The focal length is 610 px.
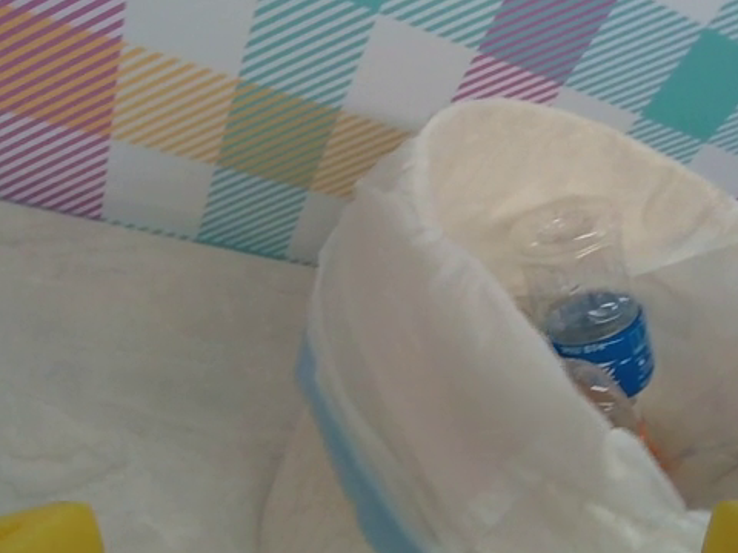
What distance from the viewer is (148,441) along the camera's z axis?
429 mm

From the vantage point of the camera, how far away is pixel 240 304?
1.811ft

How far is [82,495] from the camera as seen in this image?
0.39 metres

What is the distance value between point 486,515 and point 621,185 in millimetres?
253

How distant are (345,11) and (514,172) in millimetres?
209

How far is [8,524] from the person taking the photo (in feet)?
0.27

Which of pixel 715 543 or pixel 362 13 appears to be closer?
pixel 715 543

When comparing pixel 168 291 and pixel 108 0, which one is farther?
pixel 168 291

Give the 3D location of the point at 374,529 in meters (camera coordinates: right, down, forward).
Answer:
(0.002, 0.099, 0.231)

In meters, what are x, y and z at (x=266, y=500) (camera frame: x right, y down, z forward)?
(-0.073, 0.161, 0.430)

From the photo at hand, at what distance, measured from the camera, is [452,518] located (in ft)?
0.62

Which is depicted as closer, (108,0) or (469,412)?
(469,412)

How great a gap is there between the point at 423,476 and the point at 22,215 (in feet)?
1.56

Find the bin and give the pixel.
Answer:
[406,444]

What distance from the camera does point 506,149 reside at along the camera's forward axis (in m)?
0.34

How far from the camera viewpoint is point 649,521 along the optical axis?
0.15m

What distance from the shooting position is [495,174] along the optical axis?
35.1 centimetres

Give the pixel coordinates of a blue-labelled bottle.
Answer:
[601, 338]
